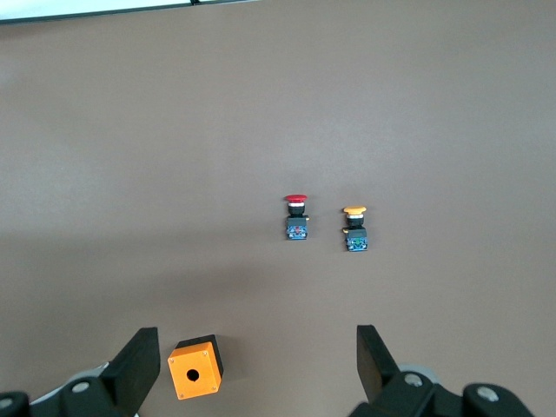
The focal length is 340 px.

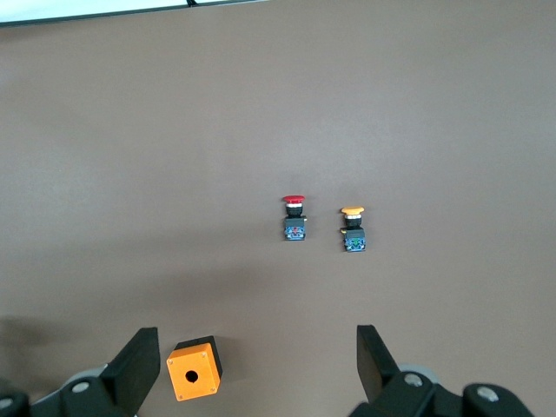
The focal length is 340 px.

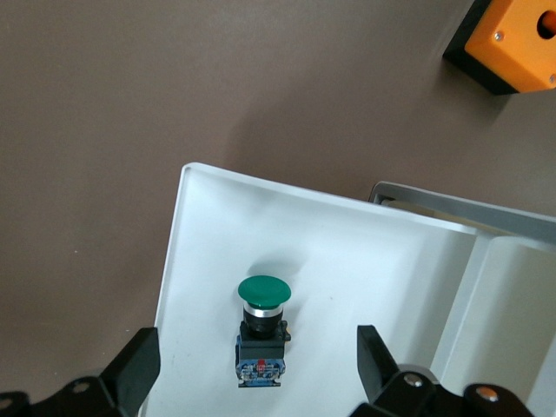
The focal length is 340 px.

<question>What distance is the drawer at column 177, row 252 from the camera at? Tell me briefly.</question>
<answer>Somewhere near 0.246 m.</answer>
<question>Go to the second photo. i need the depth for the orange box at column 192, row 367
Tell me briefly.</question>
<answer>Somewhere near 0.573 m.</answer>
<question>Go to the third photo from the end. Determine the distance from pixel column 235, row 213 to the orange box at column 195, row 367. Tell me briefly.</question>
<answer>They're about 0.274 m apart.</answer>
